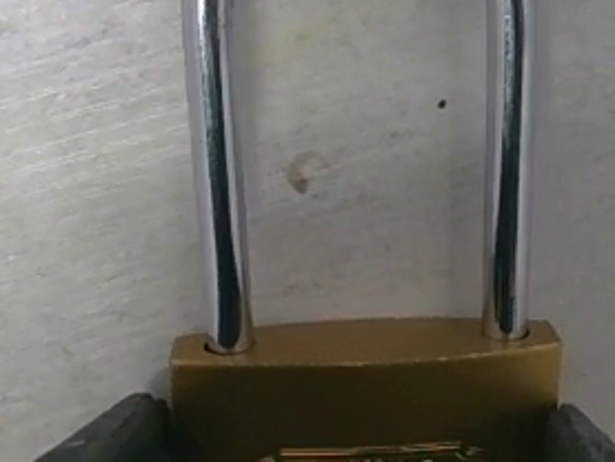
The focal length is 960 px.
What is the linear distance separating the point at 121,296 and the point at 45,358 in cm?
1.6

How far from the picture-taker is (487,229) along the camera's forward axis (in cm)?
14.1

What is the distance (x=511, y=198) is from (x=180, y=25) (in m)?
0.052

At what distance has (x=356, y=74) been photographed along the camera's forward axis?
137 mm

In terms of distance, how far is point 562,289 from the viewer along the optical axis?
5.74 inches

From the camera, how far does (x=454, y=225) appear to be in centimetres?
14.3

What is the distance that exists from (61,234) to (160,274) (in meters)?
0.015

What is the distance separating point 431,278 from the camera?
0.477 feet

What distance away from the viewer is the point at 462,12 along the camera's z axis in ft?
0.441

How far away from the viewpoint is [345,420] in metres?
0.137

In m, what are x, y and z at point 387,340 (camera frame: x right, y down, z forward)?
(0.012, 0.016, 0.140)

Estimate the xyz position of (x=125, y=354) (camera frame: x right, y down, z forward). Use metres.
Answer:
(-0.027, 0.019, 0.149)

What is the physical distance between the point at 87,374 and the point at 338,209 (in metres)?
0.046

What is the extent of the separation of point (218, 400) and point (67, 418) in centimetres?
2.8

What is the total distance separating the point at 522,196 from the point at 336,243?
1.11 inches

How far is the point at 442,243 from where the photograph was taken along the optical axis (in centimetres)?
14.4

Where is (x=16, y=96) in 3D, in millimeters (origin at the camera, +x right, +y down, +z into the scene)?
(-40, -18, 137)

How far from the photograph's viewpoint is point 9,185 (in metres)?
0.141
